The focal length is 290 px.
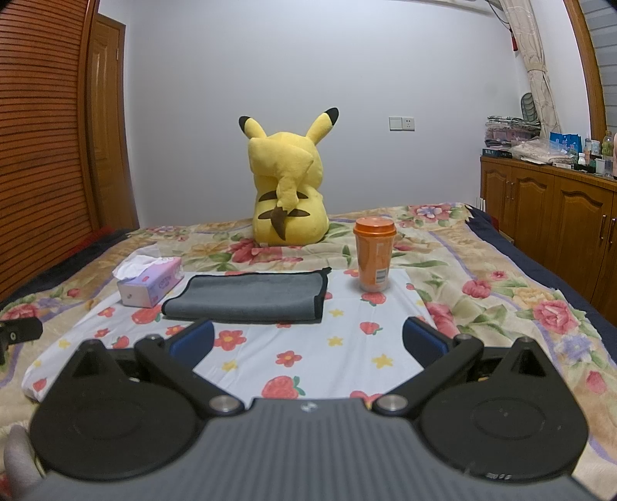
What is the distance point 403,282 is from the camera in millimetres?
579

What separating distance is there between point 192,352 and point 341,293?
47.0cm

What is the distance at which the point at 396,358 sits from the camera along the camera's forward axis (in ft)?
1.19

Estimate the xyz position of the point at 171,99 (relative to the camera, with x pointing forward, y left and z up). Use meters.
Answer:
(1.650, 1.005, 1.100)

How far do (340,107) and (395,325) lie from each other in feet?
5.29

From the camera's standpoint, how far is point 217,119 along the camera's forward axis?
5.603 feet

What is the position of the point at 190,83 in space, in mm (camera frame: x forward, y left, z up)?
(1608, 843, 1189)

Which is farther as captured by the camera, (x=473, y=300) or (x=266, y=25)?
(x=266, y=25)

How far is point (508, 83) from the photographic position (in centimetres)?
144.5

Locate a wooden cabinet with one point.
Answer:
[555,208]

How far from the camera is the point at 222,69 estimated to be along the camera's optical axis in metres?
1.58

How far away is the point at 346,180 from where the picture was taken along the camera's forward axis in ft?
6.01

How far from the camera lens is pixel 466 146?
167.2cm

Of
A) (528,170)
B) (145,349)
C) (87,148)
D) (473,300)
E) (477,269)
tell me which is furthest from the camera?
(528,170)

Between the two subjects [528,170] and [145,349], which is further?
[528,170]

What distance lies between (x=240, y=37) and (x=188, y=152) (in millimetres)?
904

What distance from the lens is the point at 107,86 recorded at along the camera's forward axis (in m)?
1.39

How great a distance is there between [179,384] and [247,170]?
6.251 feet
